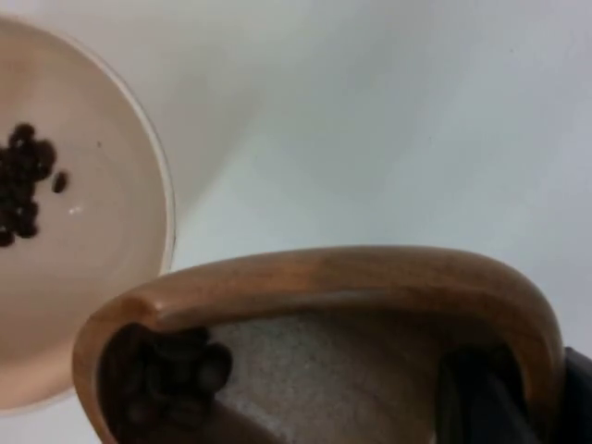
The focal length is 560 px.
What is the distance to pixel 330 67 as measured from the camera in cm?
32.9

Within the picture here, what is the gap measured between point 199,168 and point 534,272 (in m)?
0.207

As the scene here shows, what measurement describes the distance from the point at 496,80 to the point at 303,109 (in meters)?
0.113

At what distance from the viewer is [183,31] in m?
0.328

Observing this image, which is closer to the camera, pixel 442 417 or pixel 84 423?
pixel 442 417

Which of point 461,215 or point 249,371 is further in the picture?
point 461,215

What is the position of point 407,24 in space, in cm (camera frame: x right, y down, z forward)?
(6.5, -12.3, 32.8)

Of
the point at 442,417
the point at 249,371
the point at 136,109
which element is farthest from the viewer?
the point at 136,109

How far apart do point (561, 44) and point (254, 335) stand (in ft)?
0.935

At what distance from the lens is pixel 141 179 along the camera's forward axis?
1.075ft

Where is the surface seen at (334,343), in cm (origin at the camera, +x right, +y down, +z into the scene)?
(1.0, 2.6, 14.0)

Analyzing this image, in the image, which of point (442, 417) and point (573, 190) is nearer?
point (442, 417)

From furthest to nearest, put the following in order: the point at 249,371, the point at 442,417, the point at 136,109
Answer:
the point at 136,109, the point at 249,371, the point at 442,417

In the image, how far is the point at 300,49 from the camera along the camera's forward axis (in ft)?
1.077

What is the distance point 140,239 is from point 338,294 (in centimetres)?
23.7

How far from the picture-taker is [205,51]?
32.8cm

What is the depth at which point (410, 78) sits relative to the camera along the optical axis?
0.329m

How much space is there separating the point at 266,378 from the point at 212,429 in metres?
0.018

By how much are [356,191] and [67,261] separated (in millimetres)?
175

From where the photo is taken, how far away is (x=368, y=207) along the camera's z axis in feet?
1.092

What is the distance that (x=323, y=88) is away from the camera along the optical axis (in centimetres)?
32.9

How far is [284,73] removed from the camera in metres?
0.329

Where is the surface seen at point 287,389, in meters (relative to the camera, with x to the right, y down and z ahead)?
(-0.002, 0.039, 0.146)
